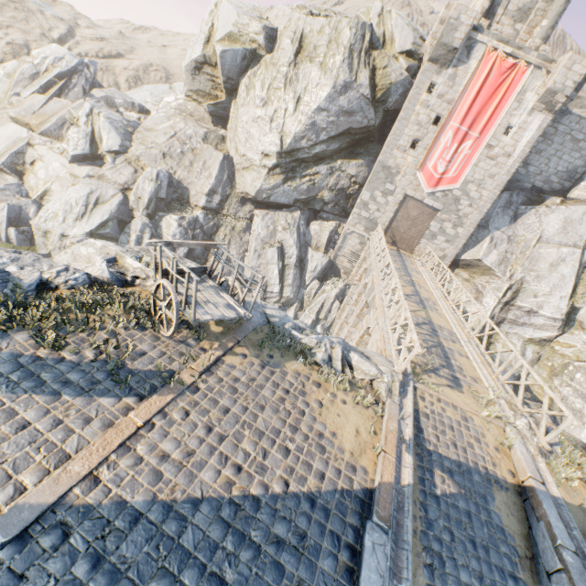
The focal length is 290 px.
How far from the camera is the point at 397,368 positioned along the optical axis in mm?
8070

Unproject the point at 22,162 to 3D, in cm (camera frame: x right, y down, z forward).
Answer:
(-2122, -1024, 2298)

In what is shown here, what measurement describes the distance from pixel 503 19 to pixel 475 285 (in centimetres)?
1972

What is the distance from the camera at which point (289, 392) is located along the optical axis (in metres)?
6.34

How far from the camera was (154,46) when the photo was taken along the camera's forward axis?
53156 mm

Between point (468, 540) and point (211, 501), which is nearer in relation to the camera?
point (211, 501)

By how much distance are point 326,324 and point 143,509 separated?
2145 cm

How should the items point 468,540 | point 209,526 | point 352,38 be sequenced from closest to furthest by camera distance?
1. point 209,526
2. point 468,540
3. point 352,38

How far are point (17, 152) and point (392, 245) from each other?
3081cm

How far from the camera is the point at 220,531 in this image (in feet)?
12.5

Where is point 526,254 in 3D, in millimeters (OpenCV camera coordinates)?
(17808, -2974, 22391)

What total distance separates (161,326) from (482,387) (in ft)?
32.6

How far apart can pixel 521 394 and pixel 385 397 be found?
17.1 feet

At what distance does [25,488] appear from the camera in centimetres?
346

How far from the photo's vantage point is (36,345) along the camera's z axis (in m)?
5.02

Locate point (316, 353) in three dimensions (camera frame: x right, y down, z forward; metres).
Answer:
(0.60, 1.58, 7.59)

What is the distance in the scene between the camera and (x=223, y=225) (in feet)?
82.0

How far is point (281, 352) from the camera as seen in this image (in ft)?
24.2

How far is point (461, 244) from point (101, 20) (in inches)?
3418

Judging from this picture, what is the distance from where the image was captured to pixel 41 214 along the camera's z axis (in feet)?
68.0

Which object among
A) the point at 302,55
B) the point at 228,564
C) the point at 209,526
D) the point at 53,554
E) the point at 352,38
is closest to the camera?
the point at 53,554

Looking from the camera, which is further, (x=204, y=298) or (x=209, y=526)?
(x=204, y=298)

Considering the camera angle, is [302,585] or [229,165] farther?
[229,165]
